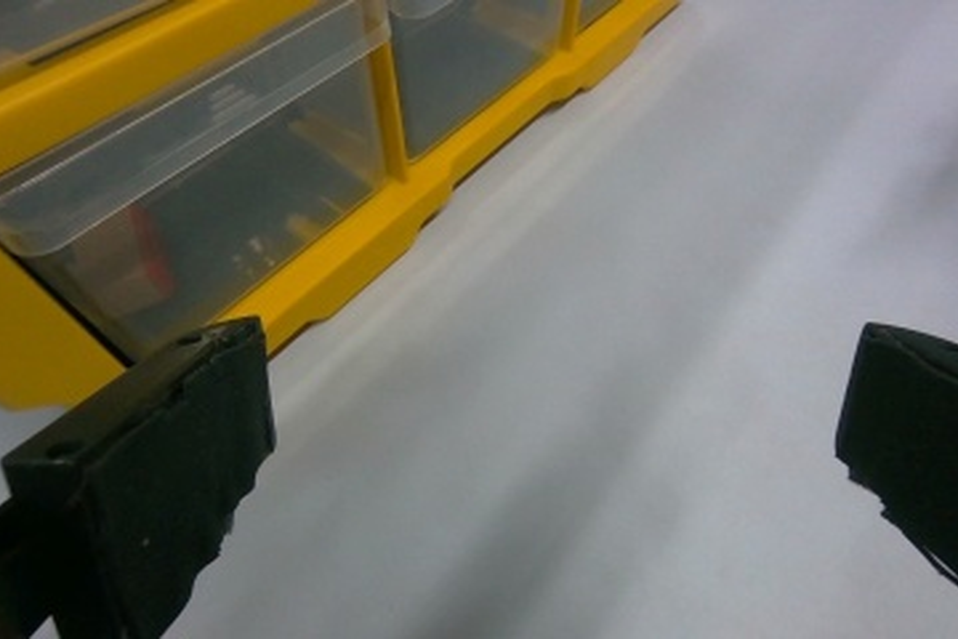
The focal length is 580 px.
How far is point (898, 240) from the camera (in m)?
0.26
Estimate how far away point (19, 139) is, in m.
0.11
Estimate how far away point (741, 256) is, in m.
0.25
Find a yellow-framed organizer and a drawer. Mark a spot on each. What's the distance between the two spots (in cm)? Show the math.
Yellow-framed organizer: pixel (17, 347), depth ≈ 13.1 cm
Drawer: pixel (153, 216), depth ≈ 15.0 cm
Difference in the image plane ≈ 3.9 cm
Depth difference = 15.0 - 13.1 = 1.9 cm
Distance = sqrt(difference in the image plane^2 + depth difference^2) = sqrt(3.9^2 + 1.9^2) = 4.3 cm
